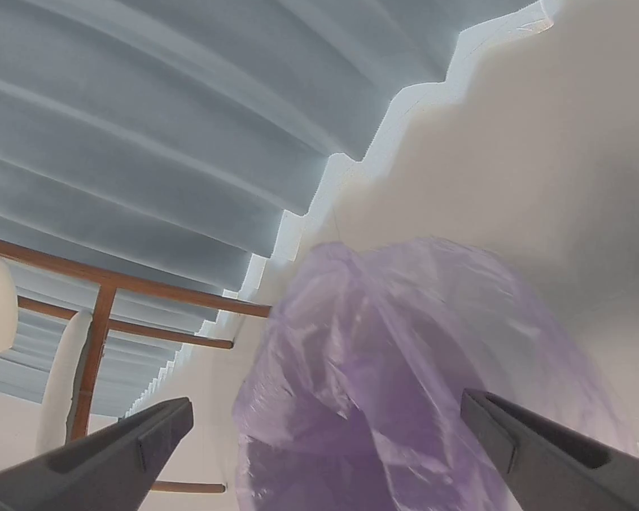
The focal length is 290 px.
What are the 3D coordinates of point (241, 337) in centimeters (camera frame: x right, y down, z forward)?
(-23.5, 24.5, 84.7)

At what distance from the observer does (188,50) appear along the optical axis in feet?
1.210

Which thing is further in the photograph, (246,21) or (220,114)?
(220,114)

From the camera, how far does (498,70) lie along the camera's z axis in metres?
0.403

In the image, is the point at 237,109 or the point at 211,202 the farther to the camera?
the point at 211,202

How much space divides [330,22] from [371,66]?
0.117 m

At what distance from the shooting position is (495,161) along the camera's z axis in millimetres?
372

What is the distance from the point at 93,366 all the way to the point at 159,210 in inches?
14.10

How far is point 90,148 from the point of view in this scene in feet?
1.686

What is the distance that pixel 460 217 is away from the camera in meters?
0.399

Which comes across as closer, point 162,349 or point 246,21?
point 246,21

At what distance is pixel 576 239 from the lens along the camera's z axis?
25.9 cm

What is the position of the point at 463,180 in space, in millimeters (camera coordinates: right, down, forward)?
(220, -116, 412)

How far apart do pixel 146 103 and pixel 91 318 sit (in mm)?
395

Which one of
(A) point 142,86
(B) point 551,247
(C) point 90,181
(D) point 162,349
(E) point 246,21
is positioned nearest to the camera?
(B) point 551,247

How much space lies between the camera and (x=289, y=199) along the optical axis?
64.8cm

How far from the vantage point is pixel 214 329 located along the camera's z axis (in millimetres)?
1020

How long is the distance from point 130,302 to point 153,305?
0.253 feet

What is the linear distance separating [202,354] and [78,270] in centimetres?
74.8

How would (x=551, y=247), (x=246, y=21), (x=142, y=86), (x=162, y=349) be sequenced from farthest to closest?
(x=162, y=349)
(x=142, y=86)
(x=246, y=21)
(x=551, y=247)

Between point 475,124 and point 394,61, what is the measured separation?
193mm

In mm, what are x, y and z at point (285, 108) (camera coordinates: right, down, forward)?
(-60, -252, 472)

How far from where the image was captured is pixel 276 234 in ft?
2.577
